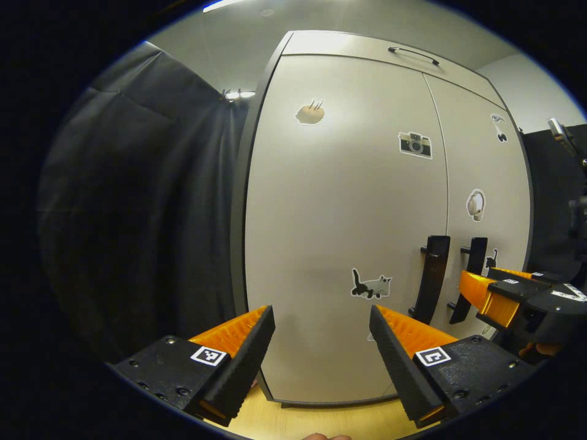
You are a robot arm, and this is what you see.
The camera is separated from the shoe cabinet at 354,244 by 20 centimeters.
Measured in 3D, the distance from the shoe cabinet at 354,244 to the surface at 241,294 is 15 centimeters.
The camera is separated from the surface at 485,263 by 17 centimeters.
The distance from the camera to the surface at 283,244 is 21 centimeters.
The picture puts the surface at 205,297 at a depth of 73 centimeters.
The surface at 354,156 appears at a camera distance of 20 centimeters.
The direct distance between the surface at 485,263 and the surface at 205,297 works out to 92 centimeters.
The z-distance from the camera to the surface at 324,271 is 21 centimeters.
